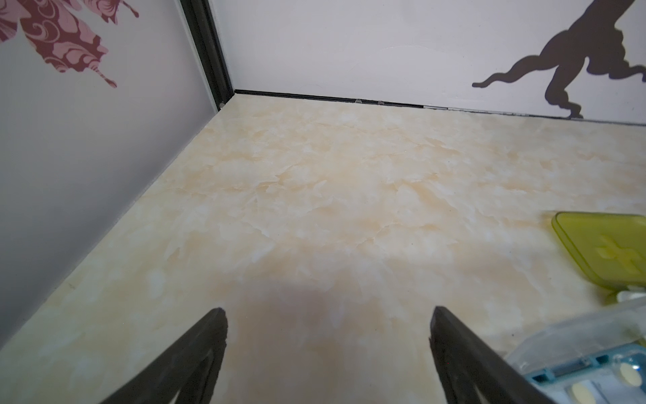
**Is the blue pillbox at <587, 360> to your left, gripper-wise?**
no

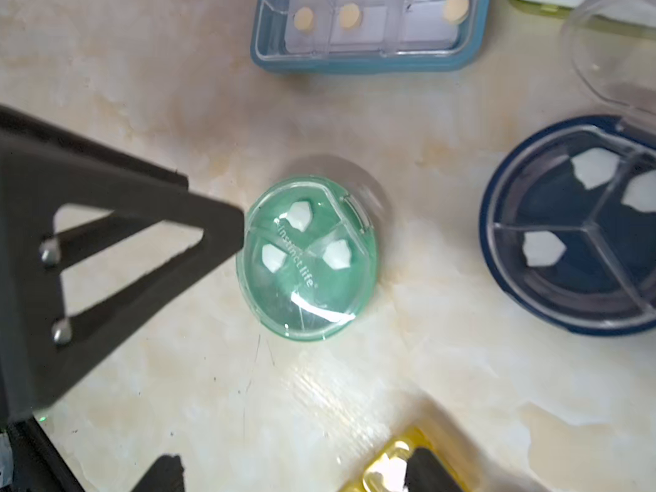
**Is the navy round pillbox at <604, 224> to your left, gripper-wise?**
no

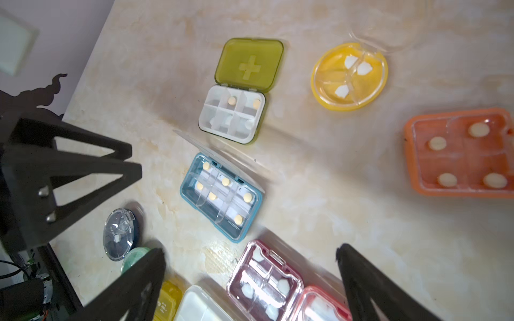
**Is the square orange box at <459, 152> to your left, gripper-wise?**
no

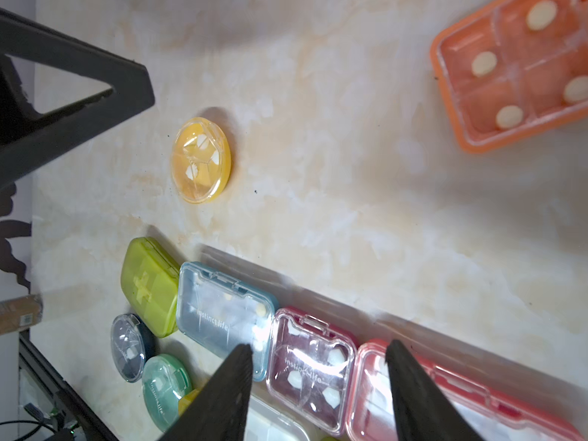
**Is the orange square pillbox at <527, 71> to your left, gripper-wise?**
no

